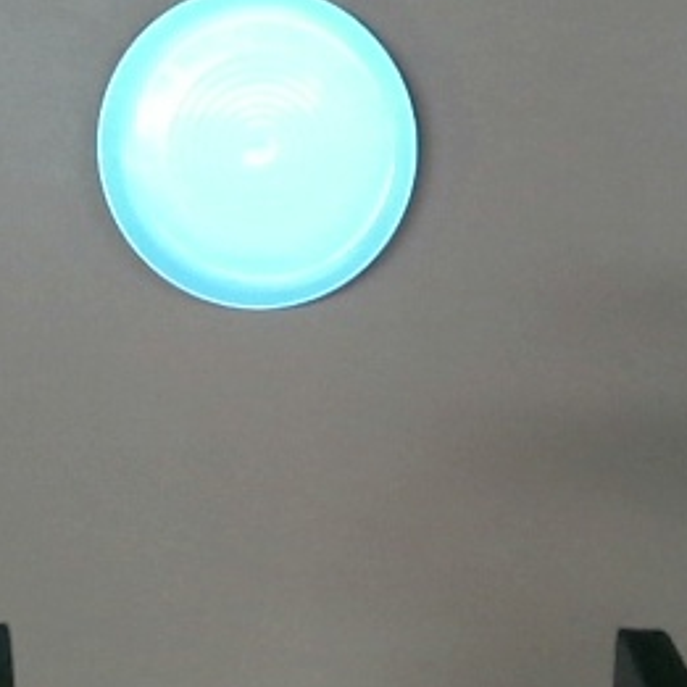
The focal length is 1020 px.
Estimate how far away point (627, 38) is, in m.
0.588
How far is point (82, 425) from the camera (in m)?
0.631
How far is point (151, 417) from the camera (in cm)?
62.9
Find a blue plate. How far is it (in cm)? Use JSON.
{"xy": [254, 117], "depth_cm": 59.5}
